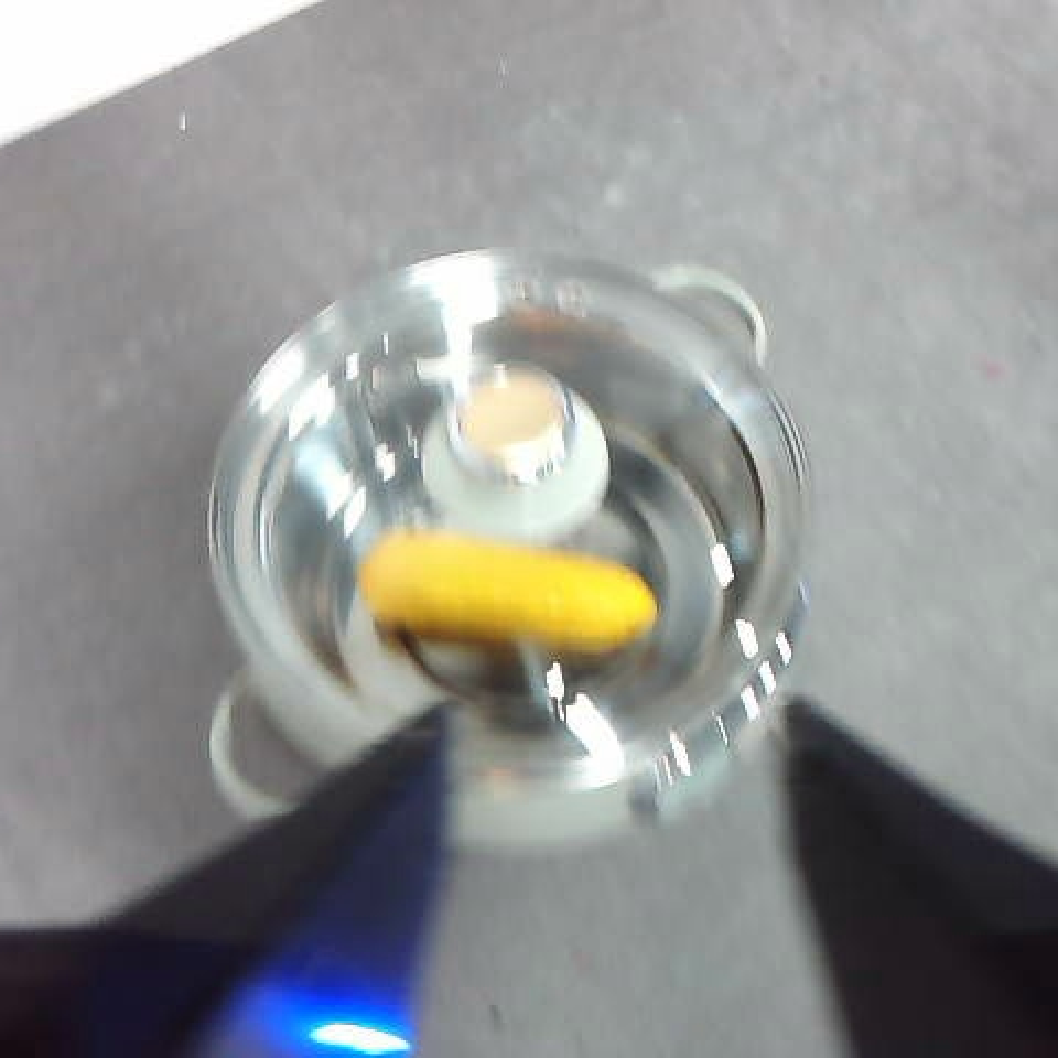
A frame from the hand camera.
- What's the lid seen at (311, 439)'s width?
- Around 23.8 centimetres across.
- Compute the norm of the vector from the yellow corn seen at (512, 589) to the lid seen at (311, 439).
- Approximately 10.9 centimetres.
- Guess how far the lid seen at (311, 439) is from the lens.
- Close to 43.5 centimetres.
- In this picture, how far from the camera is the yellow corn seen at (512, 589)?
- 44.4 centimetres, roughly.
